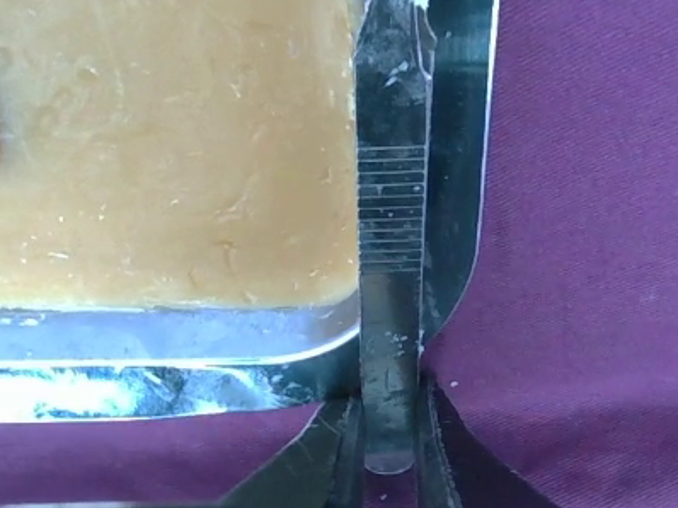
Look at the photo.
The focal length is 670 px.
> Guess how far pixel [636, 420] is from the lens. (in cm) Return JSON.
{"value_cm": 15}
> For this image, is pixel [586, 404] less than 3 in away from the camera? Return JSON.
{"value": false}
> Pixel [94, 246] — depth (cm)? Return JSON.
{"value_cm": 13}
